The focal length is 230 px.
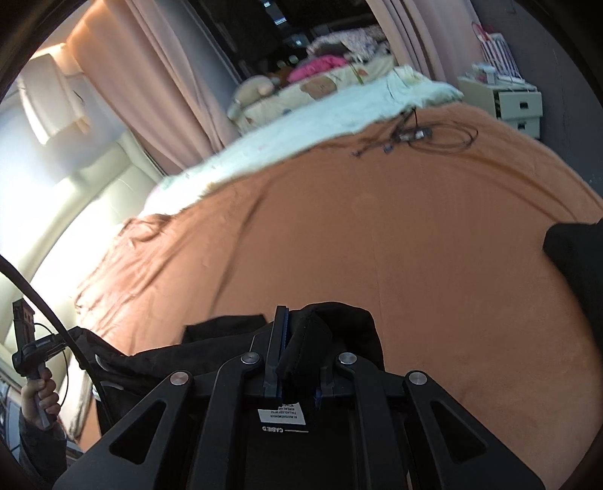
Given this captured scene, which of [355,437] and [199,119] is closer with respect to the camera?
[355,437]

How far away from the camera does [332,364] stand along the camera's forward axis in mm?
78

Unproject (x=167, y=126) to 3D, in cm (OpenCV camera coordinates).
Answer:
(-83.5, -82.4, 116.7)

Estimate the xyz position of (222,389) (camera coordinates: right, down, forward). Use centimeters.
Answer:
(-2.3, 4.1, 6.0)

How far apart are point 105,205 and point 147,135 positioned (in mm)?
537

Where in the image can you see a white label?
[280,412]

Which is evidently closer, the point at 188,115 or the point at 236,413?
the point at 236,413

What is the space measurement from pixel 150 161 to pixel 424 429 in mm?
1791

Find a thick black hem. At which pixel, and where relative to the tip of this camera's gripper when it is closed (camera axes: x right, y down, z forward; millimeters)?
(307, 339), offset (2, -5, -46)

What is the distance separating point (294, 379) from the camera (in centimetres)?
7.0

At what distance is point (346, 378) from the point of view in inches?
2.81

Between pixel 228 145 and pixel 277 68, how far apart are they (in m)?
0.85

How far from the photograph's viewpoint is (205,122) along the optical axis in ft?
3.95

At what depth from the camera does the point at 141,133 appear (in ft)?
3.76

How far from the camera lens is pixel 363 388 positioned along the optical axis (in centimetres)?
6.1

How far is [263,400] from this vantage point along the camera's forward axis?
2.50 inches

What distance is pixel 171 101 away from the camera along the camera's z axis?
40.15 inches

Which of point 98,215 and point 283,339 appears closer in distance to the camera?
point 283,339

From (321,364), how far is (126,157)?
1937mm
